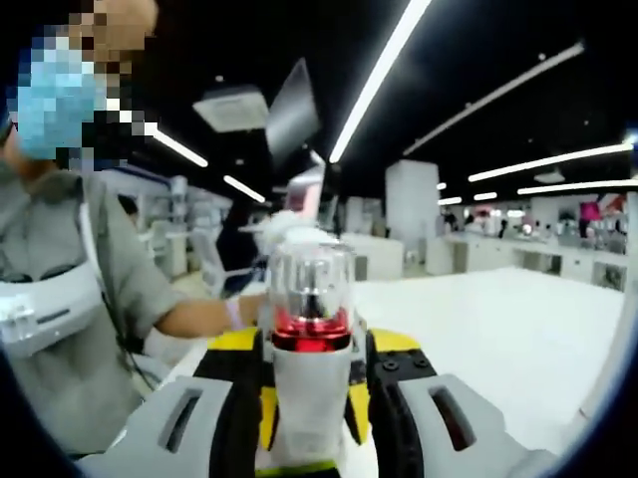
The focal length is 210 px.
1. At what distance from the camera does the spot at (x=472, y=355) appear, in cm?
That's 20.4 centimetres.
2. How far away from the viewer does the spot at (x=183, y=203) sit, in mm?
About 4106 millimetres from the camera.
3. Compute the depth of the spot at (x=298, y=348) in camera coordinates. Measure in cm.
Roughly 8.6 centimetres.
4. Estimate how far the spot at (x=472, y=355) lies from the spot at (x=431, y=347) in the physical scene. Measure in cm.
Around 6.8 centimetres, point to point.
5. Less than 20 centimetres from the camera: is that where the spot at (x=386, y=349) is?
Yep.
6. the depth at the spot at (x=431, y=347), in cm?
The depth is 25.1 centimetres.
